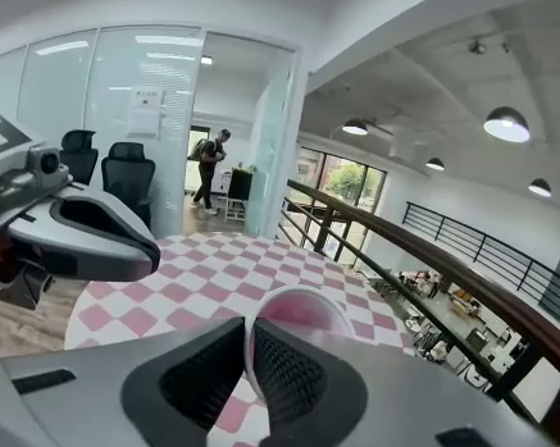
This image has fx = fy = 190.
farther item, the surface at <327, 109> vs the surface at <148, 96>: the surface at <327, 109>
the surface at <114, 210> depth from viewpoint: 0.12 meters
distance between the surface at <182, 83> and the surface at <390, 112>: 5.17 meters
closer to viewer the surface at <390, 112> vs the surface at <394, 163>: the surface at <390, 112>
